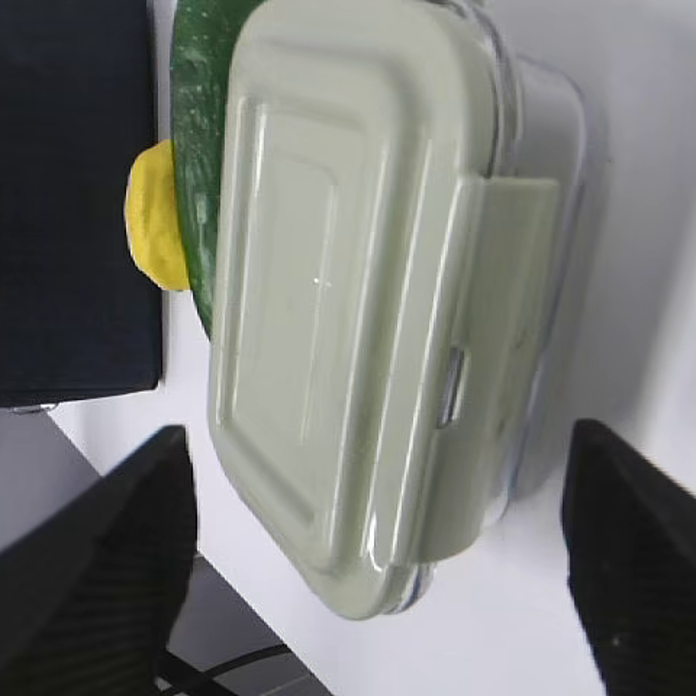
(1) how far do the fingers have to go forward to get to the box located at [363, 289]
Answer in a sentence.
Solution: The box located at [363, 289] lies ahead of the gripper tips, along the gripper axis, by 3.7 centimetres.
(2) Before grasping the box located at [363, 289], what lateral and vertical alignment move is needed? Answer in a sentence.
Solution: The gripper is lined up with the box located at [363, 289] once it moves 0.2 centimetres left and 1.9 centimetres up.
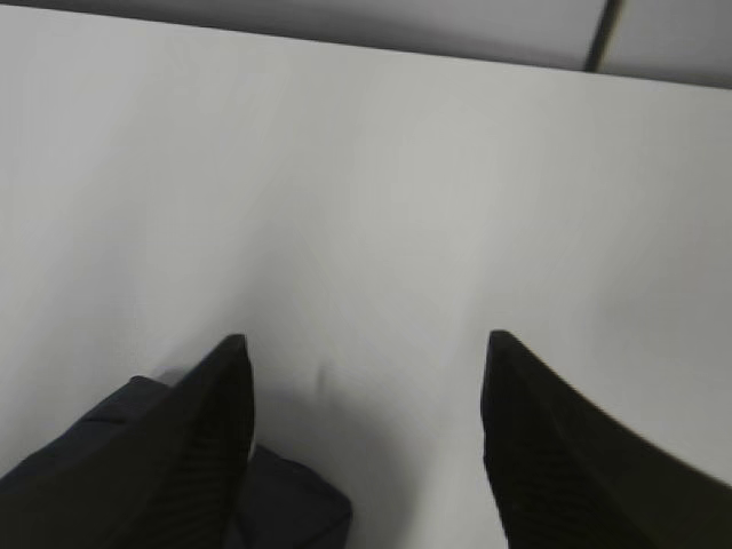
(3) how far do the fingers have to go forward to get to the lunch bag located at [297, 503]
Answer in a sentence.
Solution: The lunch bag located at [297, 503] lies ahead of the gripper tips, along the gripper axis, by 7.7 centimetres.
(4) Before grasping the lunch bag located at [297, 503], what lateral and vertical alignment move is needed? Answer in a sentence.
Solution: The gripper is lined up with the lunch bag located at [297, 503] once it moves 2.7 centimetres left and 12.4 centimetres down.
